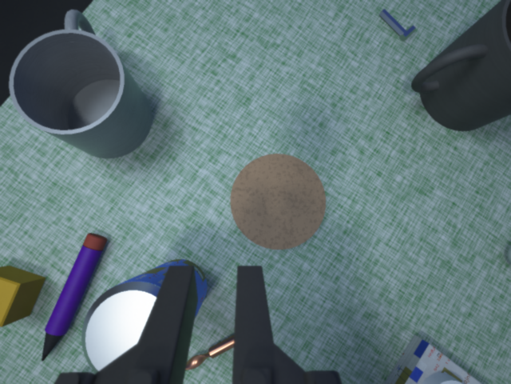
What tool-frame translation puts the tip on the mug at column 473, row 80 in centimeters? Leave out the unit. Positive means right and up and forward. (20.7, 2.6, 20.0)
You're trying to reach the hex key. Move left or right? right
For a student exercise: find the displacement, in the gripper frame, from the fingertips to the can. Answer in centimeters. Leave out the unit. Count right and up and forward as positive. (-5.4, -5.7, 3.2)
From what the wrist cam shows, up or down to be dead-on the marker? down
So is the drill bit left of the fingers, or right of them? left
